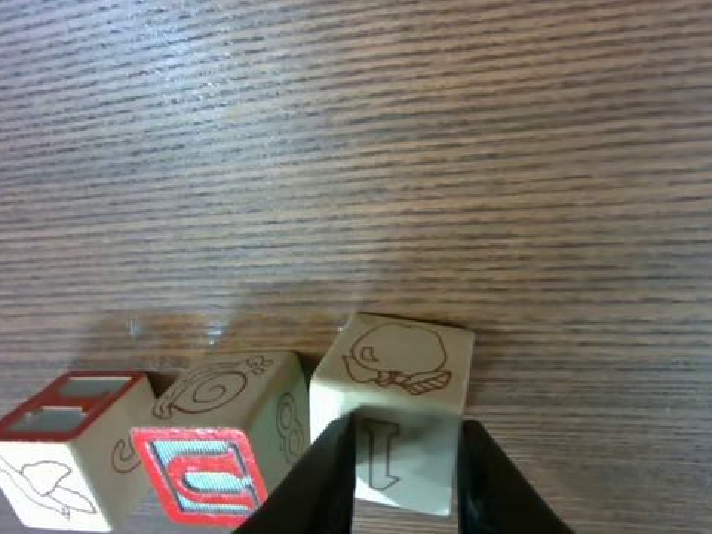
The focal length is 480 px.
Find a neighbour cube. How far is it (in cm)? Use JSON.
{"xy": [392, 373], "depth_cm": 9.9}
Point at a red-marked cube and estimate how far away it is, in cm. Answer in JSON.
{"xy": [221, 439], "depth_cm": 10.3}
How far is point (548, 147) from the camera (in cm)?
9.8
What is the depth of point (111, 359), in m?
0.141
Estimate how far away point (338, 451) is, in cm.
7.8
